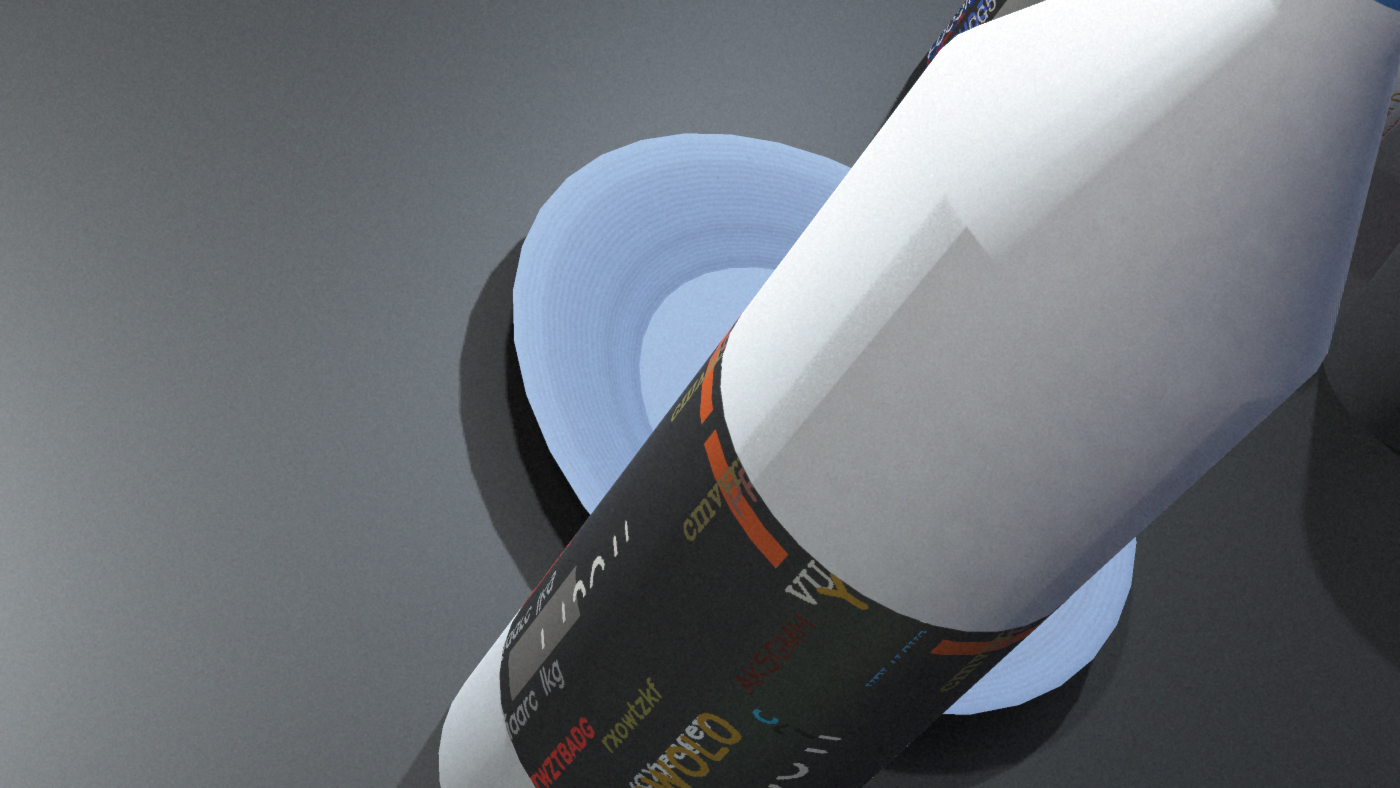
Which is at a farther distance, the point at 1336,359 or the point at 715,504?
the point at 1336,359

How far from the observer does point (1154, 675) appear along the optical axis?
652 millimetres

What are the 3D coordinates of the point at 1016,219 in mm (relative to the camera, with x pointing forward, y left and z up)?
(343, -52, 29)

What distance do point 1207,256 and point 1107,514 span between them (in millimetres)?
59

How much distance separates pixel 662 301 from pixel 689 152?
59 mm

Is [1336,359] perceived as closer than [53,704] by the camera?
No

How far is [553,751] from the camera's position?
0.47m

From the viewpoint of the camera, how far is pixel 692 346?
2.100 feet

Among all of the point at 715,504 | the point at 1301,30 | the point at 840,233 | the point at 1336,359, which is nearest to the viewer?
the point at 1301,30

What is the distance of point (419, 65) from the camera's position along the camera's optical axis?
2.186ft

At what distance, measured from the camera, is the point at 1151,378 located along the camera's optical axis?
1.129ft

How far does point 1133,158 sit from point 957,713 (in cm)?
27.6

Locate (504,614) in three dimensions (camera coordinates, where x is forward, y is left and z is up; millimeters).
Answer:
(551, 52, -58)

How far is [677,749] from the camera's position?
0.44 m

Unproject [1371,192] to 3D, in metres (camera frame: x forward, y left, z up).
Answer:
(0.898, -0.289, 0.087)

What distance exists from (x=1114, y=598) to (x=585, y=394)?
17.7 cm

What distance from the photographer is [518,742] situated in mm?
477

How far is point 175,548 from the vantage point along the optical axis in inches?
20.36

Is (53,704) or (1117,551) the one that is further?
(53,704)

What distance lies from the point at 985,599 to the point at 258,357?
24.9 centimetres

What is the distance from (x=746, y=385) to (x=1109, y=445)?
76mm

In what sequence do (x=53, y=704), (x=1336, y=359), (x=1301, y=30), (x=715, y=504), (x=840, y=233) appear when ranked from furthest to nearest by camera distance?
(x=1336, y=359)
(x=53, y=704)
(x=715, y=504)
(x=840, y=233)
(x=1301, y=30)

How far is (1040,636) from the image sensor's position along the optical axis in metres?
0.62
